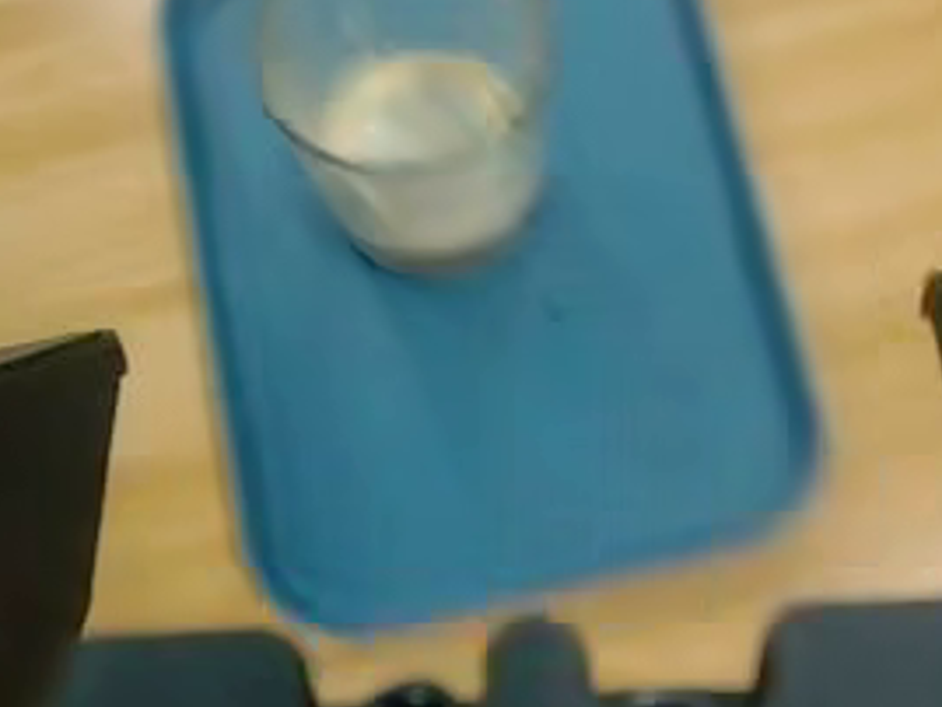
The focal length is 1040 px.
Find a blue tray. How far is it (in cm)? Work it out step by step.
Position in the image: (551, 414)
Endpoints: (209, 299), (744, 174)
Apparent span = sqrt((744 - 209)^2 + (299 - 174)^2) = 549 px
Real span ≈ 17.0 cm
Distance = focal length * real span / apparent span = 1040 * 17.0 / 549 = 32.2 cm
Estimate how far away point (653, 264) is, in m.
0.319
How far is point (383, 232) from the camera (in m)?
0.292
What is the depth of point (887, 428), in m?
0.306
